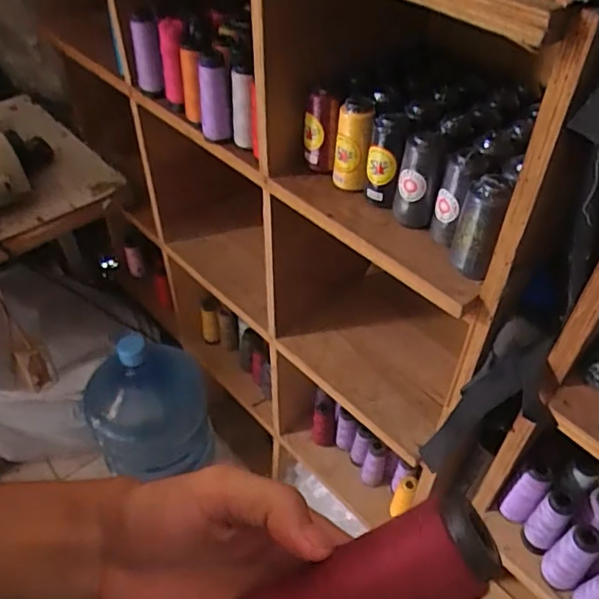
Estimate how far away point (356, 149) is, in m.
0.658
